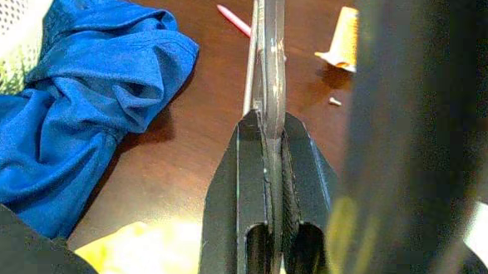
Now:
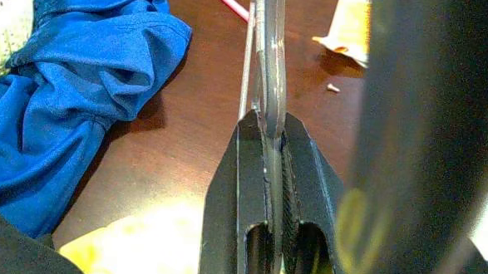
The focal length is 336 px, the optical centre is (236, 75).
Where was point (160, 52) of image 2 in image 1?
[169, 67]
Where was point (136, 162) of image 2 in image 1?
[146, 172]
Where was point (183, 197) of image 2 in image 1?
[191, 206]
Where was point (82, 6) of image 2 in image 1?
[95, 25]
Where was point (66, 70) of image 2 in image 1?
[80, 84]
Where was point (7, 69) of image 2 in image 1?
[24, 83]
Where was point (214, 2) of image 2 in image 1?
[220, 21]
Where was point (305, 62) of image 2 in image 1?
[308, 77]
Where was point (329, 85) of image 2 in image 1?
[331, 98]
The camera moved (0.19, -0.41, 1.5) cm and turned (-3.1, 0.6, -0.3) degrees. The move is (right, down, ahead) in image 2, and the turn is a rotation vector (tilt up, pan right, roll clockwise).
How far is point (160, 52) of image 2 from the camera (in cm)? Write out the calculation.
Match in image 1: (169, 67)
Lens distortion: small
Corrected for the turn = (169, 67) rotated by (3.1, -0.6, 0.3) degrees = (165, 48)
Parallax in x = 165 − 160 = 5 px, too small to triangulate
Estimated depth ≈ 32.1 cm
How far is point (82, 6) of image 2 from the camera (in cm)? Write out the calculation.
Match in image 1: (95, 25)
Lens distortion: small
Corrected for the turn = (95, 25) rotated by (3.1, -0.6, 0.3) degrees = (90, 5)
Parallax in x = 90 − 82 = 8 px, too small to triangulate
Estimated depth ≈ 34.9 cm
